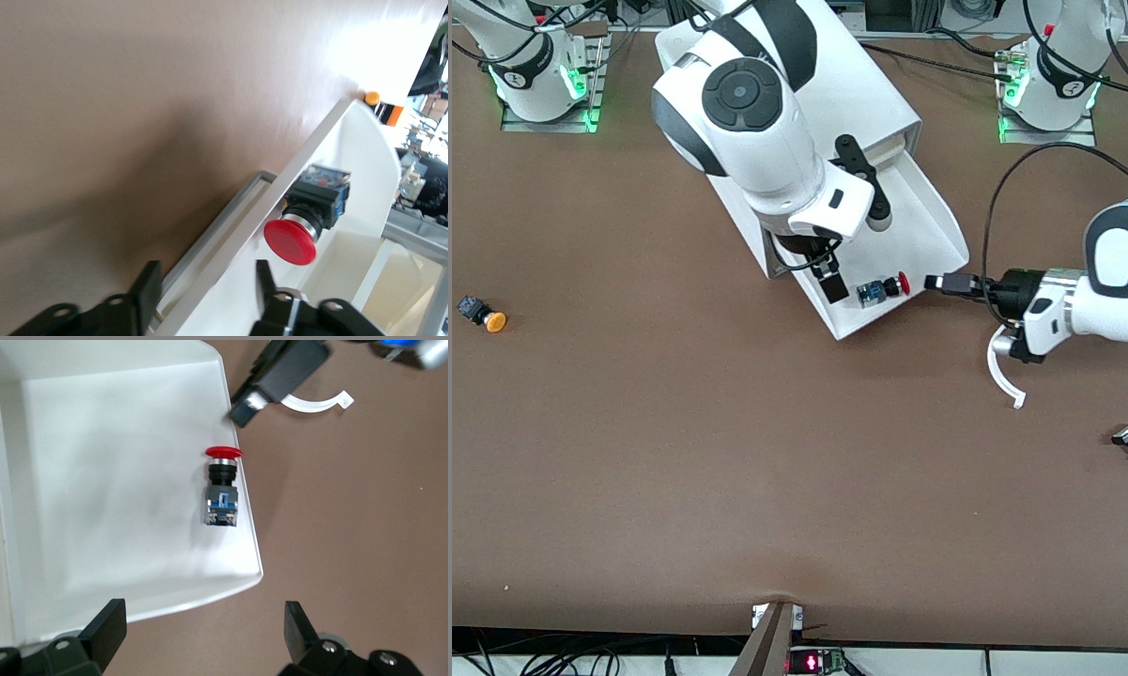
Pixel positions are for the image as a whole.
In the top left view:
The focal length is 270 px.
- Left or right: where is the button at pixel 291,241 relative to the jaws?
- Right
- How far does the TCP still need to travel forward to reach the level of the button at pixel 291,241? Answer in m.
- 0.034 m
